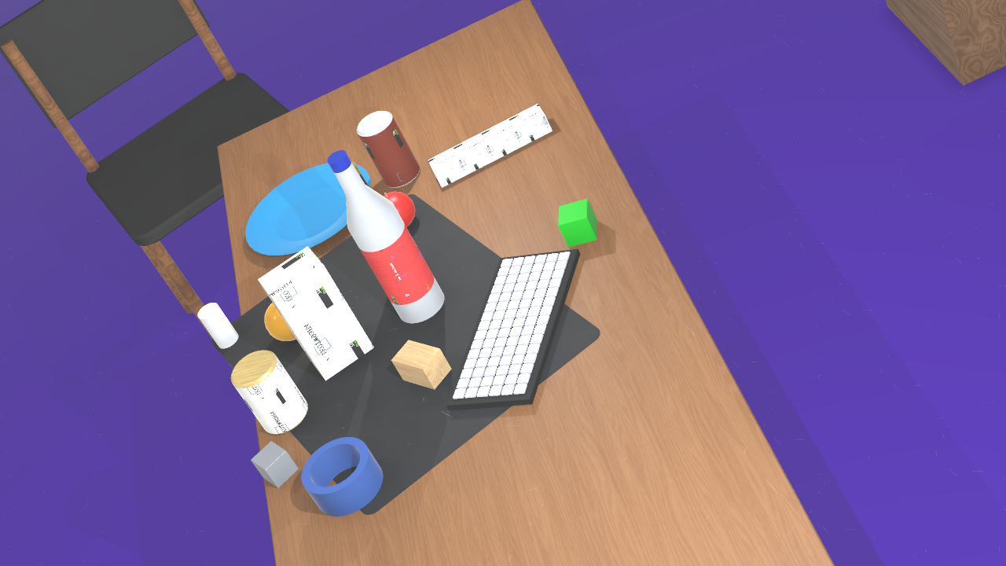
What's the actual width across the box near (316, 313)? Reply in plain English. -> About 0.09 metres, judging by the image.
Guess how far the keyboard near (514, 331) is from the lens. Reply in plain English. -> About 2.29 metres from the camera.
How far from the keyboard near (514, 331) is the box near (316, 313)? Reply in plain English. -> Roughly 0.30 metres in a straight line.
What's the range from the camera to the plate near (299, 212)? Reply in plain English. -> It's 2.77 metres away.
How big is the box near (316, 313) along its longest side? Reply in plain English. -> 0.19 metres end to end.
